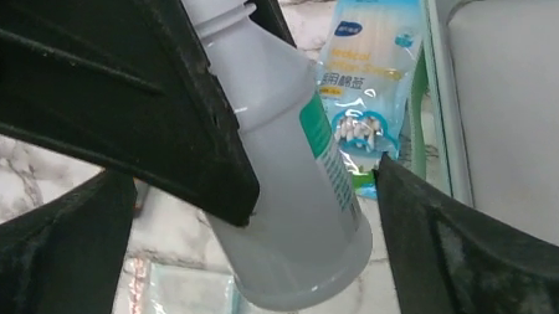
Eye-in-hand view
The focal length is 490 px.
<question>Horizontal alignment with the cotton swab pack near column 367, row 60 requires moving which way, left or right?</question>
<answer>right</answer>
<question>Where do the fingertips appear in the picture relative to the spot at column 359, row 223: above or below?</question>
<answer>above</answer>
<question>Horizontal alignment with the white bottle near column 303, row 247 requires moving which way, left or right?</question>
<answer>right</answer>
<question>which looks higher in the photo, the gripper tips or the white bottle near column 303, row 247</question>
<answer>the gripper tips</answer>
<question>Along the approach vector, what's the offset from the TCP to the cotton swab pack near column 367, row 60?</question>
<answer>19.6 centimeters</answer>
